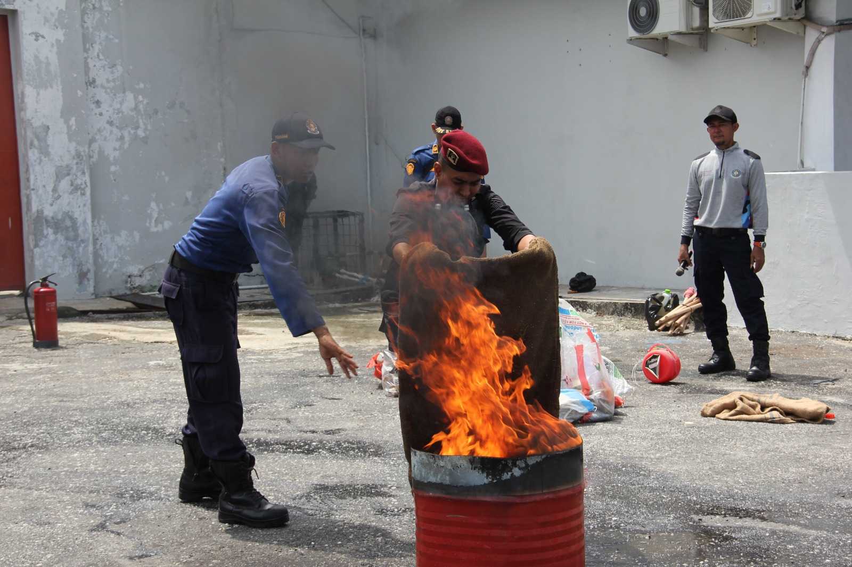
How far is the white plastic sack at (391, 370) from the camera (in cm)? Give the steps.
Opposite edges: (390, 351), (390, 396)
Real span: about 33.2 cm
Span in pixels = 396 - 351 = 45 px
Focal length: about 860 px
Depth = focal length * real span / span in pixels = 860 * 33.2 / 45 = 634.5 cm
